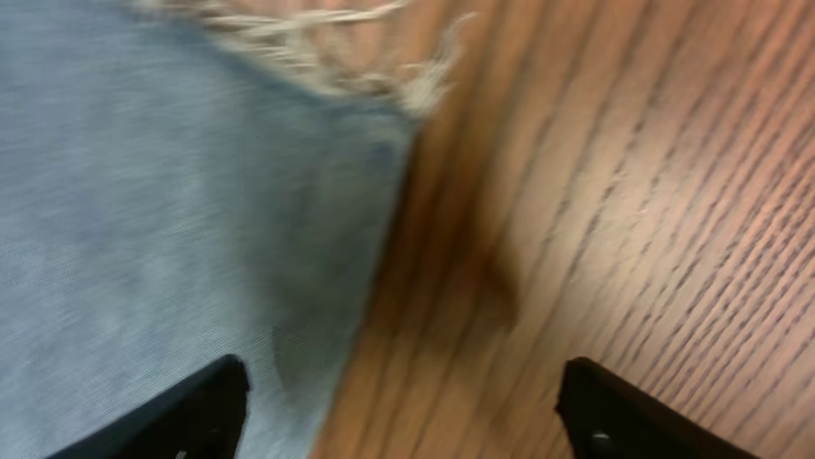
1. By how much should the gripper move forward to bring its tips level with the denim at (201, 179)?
3.1 centimetres
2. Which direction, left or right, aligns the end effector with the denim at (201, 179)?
Left
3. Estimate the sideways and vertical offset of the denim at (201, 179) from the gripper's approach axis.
Left by 5.3 centimetres, up by 3.8 centimetres
